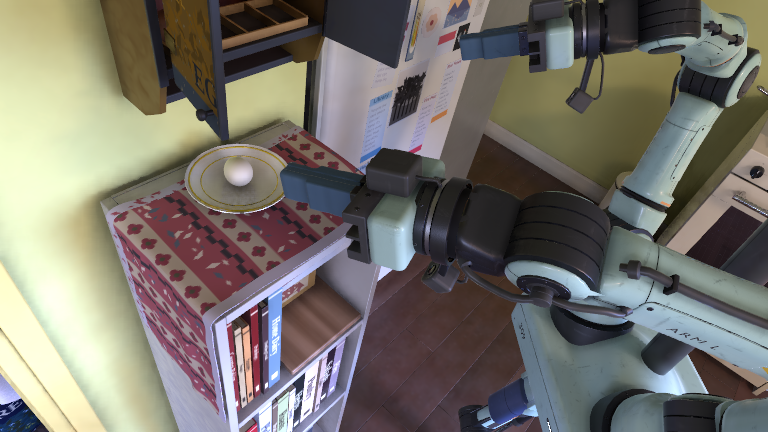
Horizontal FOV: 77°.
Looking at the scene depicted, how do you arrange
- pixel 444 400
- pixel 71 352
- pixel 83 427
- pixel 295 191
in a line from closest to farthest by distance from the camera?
pixel 295 191, pixel 71 352, pixel 83 427, pixel 444 400

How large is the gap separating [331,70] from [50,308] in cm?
65.1

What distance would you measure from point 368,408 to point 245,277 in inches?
47.32

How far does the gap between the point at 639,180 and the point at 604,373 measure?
1.117 ft

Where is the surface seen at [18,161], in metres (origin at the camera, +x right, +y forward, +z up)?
(-0.448, 0.595, 0.067)

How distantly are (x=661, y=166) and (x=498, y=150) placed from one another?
213.0 cm

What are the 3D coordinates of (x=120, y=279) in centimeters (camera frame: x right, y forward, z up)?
(-45.6, 84.0, -11.0)

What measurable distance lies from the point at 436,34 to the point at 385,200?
3.177 feet

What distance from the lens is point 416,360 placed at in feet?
6.055

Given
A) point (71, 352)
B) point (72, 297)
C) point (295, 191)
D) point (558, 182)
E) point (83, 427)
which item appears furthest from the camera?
point (558, 182)

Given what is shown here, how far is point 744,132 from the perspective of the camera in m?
2.102

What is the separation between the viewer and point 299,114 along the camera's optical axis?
0.948 m

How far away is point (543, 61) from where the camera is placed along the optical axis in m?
0.571

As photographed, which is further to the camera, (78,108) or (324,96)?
(324,96)

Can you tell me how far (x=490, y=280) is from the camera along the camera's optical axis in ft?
7.162

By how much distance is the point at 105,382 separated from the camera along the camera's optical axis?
0.973 m

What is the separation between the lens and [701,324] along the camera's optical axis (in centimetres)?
32.3

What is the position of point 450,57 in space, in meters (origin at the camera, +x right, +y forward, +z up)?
(0.184, 1.345, 0.439)

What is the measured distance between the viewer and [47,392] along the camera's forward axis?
0.848 m

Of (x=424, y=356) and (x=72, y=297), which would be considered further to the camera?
(x=424, y=356)

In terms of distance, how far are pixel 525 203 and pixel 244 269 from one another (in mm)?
425

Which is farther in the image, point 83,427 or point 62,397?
point 83,427

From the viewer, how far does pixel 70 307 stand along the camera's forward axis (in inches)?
31.18
